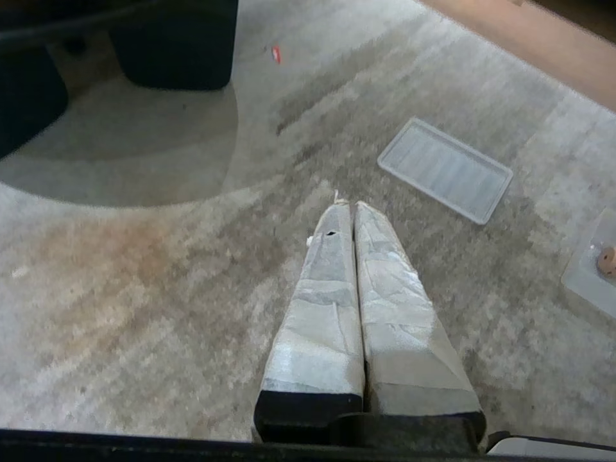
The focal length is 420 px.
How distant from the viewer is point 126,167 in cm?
86.8

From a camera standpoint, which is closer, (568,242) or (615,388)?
(615,388)

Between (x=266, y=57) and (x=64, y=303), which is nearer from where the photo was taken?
(x=64, y=303)

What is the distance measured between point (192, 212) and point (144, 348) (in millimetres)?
274

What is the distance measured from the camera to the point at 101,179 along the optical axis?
84.6 cm

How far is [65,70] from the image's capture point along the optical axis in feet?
3.249

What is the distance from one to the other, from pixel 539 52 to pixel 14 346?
1468 millimetres

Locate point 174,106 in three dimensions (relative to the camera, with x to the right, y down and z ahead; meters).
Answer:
(-0.310, -0.289, 0.967)

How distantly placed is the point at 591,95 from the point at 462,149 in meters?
0.482

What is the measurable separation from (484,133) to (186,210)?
28.60 inches

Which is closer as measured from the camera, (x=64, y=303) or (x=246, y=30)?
(x=64, y=303)

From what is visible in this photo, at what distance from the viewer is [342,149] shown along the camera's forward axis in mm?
942

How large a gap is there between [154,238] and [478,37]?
108.0cm

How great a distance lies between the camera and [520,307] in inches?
30.72

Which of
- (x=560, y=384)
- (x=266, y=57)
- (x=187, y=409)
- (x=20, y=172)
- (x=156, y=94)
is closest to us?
(x=187, y=409)

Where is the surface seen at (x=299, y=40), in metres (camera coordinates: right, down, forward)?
(-0.024, -0.522, 1.135)

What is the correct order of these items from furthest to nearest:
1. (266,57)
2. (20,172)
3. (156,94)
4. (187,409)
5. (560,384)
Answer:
1. (266,57)
2. (156,94)
3. (20,172)
4. (560,384)
5. (187,409)

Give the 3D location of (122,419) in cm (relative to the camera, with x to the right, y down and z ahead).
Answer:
(-28.5, 29.0, 62.8)

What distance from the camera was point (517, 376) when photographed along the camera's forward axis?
0.712 m

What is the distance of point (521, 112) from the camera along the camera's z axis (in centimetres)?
106.4

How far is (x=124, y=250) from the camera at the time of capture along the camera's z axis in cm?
77.1

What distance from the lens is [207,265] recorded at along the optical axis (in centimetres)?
76.9

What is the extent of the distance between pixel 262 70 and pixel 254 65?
0.029 metres
